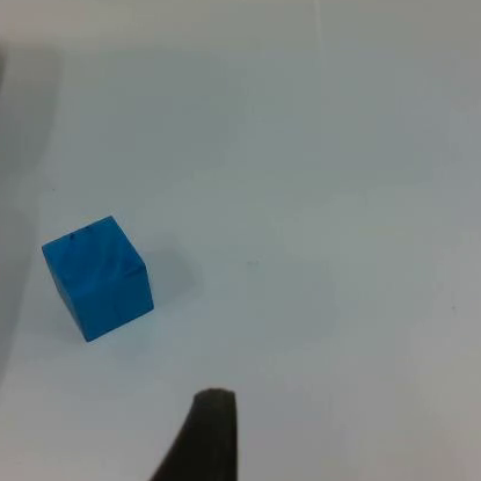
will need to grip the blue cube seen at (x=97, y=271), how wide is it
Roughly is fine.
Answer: 53 mm
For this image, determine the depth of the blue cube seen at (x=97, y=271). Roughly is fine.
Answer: 426 mm
